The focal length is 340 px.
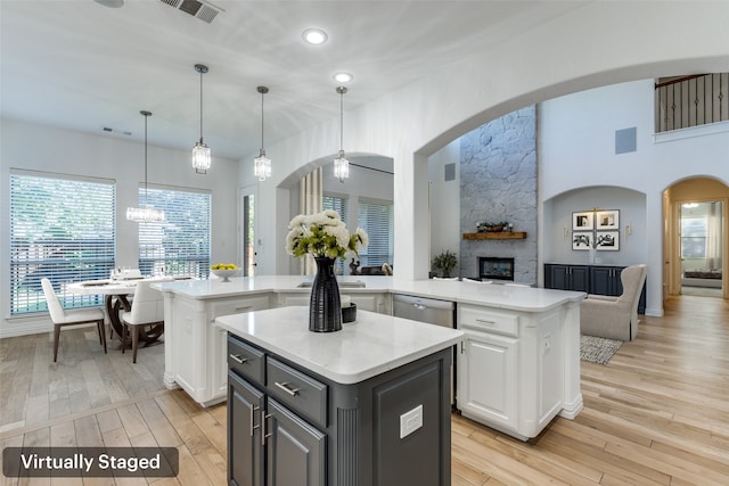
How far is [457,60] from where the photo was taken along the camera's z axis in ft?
10.1

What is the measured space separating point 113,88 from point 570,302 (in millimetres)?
4846

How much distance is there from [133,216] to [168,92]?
1.99m

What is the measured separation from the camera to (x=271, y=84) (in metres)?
3.50

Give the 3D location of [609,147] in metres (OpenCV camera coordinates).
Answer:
(4.86, -1.89, 6.68)

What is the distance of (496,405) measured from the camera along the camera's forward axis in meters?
2.35

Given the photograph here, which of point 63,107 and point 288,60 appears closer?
point 288,60

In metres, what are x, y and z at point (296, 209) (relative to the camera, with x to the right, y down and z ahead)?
(-1.17, -0.57, 5.81)

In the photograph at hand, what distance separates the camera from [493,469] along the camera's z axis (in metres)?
2.01

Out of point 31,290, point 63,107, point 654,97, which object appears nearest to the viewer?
point 63,107

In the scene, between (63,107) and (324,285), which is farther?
(63,107)

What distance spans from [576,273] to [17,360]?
9034 mm

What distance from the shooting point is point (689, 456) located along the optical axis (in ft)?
6.96

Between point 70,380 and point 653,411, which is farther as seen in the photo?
point 70,380

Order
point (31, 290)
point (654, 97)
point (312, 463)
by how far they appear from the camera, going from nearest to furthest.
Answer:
point (312, 463) → point (31, 290) → point (654, 97)

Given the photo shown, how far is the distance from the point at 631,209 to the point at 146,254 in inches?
370

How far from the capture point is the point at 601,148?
676 centimetres

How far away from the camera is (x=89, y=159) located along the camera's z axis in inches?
209

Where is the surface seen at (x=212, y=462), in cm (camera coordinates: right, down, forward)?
(-94, 136, 209)

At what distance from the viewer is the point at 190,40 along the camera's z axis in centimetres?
272

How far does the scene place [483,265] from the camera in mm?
8539

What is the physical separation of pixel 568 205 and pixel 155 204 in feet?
28.1

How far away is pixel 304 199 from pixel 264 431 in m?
5.05
